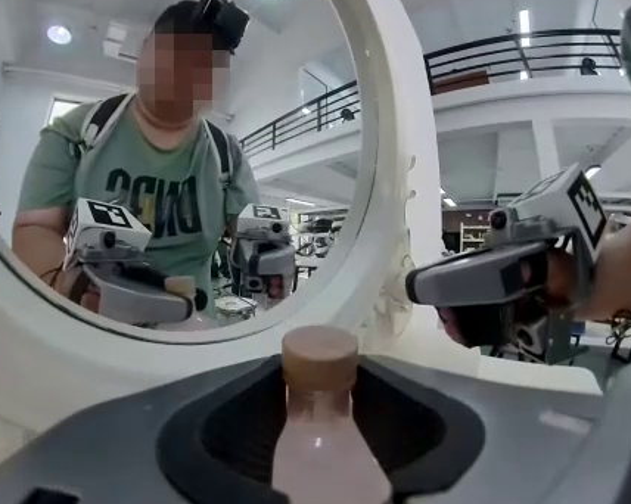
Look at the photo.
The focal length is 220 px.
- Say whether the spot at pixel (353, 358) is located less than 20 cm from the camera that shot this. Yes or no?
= yes
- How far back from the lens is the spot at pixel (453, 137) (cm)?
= 237.1
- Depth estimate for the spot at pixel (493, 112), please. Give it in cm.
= 181.6
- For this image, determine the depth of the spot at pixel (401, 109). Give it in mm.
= 311
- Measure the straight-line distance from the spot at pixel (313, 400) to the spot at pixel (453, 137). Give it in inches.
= 127.7
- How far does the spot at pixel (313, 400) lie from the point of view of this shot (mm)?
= 86
